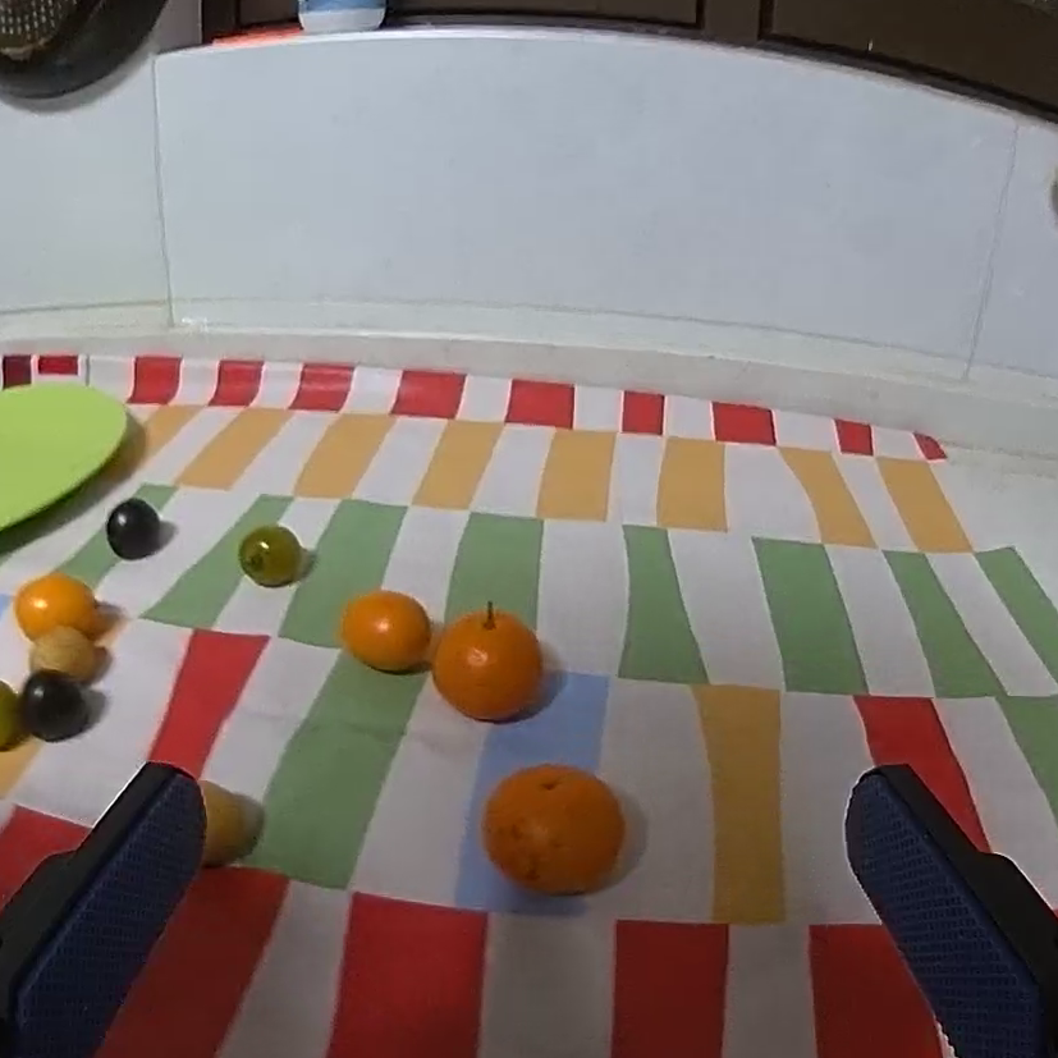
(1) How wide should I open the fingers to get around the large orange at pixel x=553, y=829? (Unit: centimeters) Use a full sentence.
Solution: From the image, the width of the large orange at pixel x=553, y=829 is estimated at 4.1cm.
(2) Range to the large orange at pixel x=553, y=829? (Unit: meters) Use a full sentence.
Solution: The large orange at pixel x=553, y=829 sits 0.207m from the camera.
